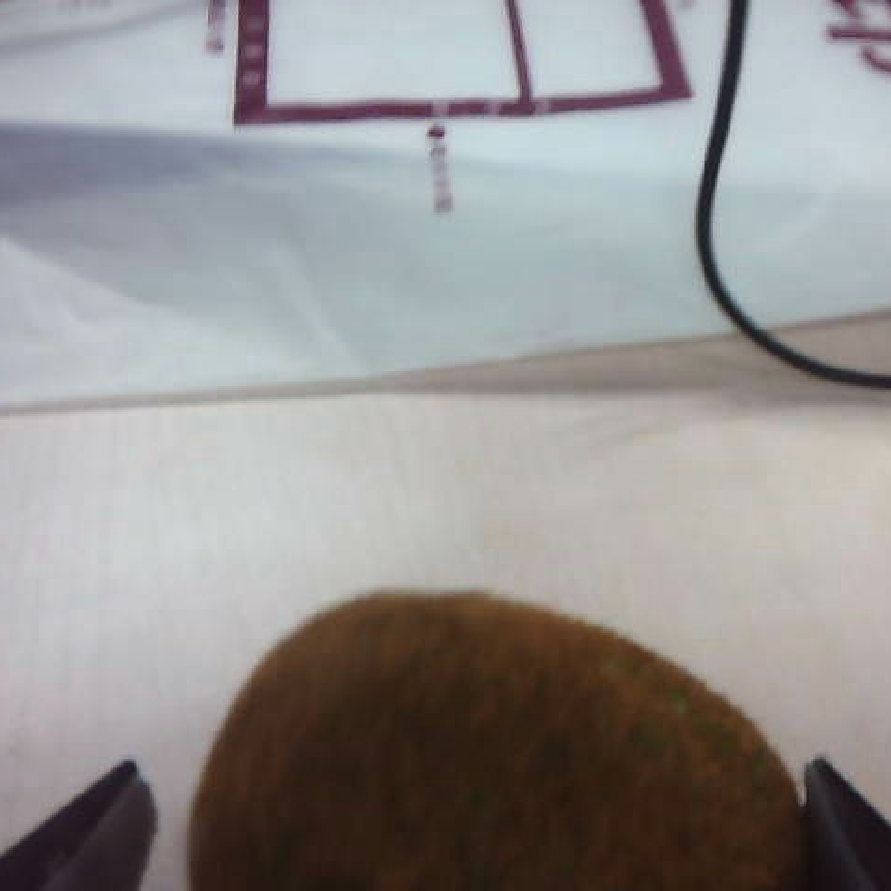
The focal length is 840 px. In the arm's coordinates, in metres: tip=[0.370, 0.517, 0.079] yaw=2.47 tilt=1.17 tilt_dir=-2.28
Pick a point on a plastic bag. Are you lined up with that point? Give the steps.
Plastic bag: pixel (249, 193)
Spot straight below the gripper: (475, 771)
Gap right in the picture ≈ -0.054 m
Gap up in the picture ≈ 0.111 m
Picture right, in the arm's axes = (cos(yaw), sin(yaw)) = (cos(2.47), sin(2.47)) = (-0.783, 0.622)
Picture up, in the arm's axes = (-sin(yaw), cos(yaw)) = (-0.622, -0.783)
Move = gap right * picture right + gap up * picture up = -0.054 * (-0.783, 0.622) + 0.111 * (-0.622, -0.783) = (-0.027, -0.121) m
Target = tip + move = (0.370, 0.517) + (-0.027, -0.121) = (0.343, 0.396) m
Distance to move = sqrt((-0.027)^2 + (-0.121)^2) = 0.124 m
Lined up (within 0.02 m)? 0.124 >= 0.02, so no
